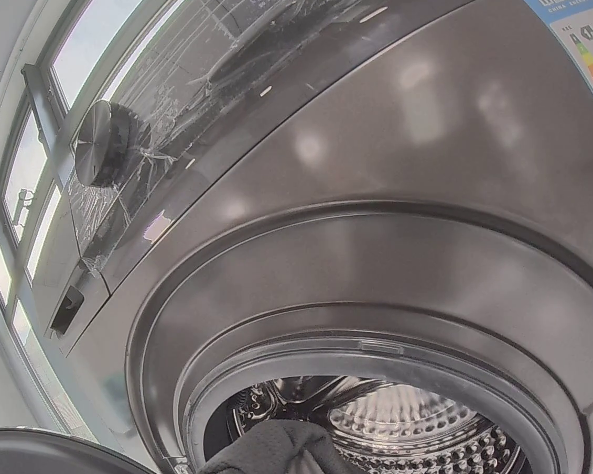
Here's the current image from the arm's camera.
Query: For this image, determine the depth of the spot at pixel x=401, y=304. In cm, please. Reply in plain English.
Result: The spot at pixel x=401, y=304 sits 12.6 cm from the camera.
Query: Tell me the distance from the viewpoint to the spot at pixel x=178, y=206. In cm, please. Reply in plain English.
Result: Looking through the camera, the spot at pixel x=178, y=206 is about 15.0 cm away.
Query: farther from camera: the spot at pixel x=67, y=226 or the spot at pixel x=308, y=410? Reply in plain English.
Result: Of the pair the spot at pixel x=67, y=226 and the spot at pixel x=308, y=410, the one farther out is the spot at pixel x=308, y=410.
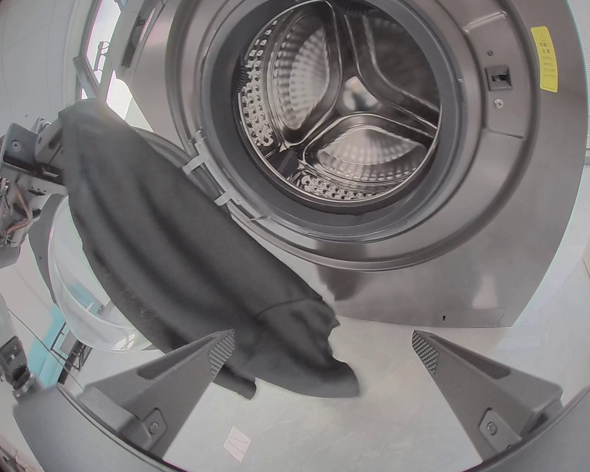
Query: For this image, determine the depth of the spot at pixel x=335, y=125. In cm, please. Reply in plain English.
Result: The spot at pixel x=335, y=125 sits 44.0 cm from the camera.
Query: Tell me the distance from the viewpoint to the spot at pixel x=370, y=337. In cm, please. Reply in plain English.
Result: Looking through the camera, the spot at pixel x=370, y=337 is about 42.5 cm away.
Query: farther from camera: the spot at pixel x=171, y=97 or the spot at pixel x=416, y=156? Reply in plain English.
Result: Of the pair the spot at pixel x=171, y=97 and the spot at pixel x=416, y=156, the one farther out is the spot at pixel x=416, y=156.
